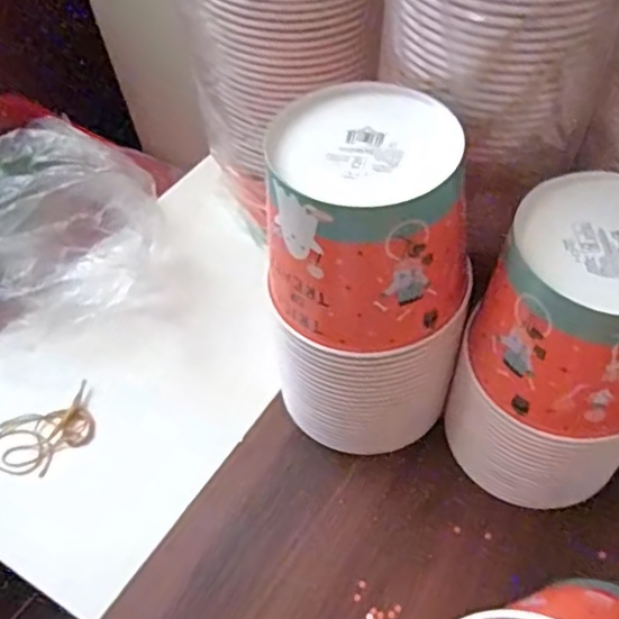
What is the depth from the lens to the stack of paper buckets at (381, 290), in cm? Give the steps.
Edges: (365, 80), (372, 454)
Physical size parallel to the image plane ≈ 30.5 cm
Apparent size = √((372 − 365)² + (454 − 80)²) = 374 px
Focal length ≈ 660 px
Depth = focal length × physical size / apparent size = 660 × 30.5 / 374 = 53.8 cm
